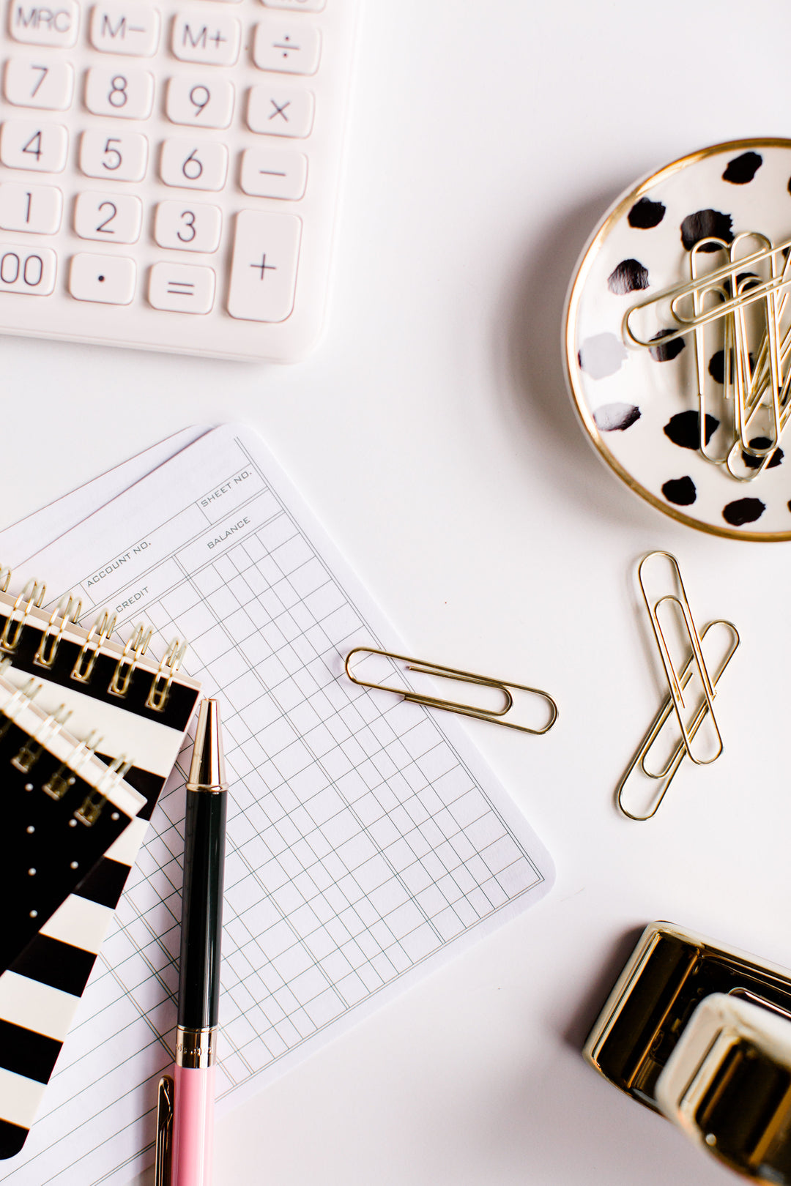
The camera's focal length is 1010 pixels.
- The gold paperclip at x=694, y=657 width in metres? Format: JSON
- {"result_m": 0.009}
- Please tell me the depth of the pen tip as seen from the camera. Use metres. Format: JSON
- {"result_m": 0.225}
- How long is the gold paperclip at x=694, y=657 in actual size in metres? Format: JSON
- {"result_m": 0.051}
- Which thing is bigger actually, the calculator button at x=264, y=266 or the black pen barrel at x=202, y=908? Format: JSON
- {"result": "black pen barrel"}
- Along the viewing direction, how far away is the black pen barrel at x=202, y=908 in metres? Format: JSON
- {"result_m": 0.224}
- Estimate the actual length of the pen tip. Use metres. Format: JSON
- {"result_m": 0.020}
